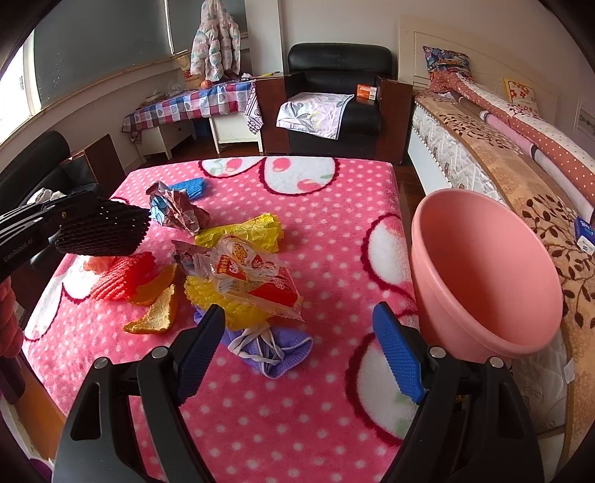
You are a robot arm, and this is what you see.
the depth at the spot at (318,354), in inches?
The camera is 6.3 inches from the spot at (318,354).
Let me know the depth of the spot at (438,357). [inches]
That's 2.5 inches.
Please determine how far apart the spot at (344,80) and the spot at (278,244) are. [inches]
Around 64.2 inches.
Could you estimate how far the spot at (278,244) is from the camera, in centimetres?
Estimated at 24.2 centimetres.
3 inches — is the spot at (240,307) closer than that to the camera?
no
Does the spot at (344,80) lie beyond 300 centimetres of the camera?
no
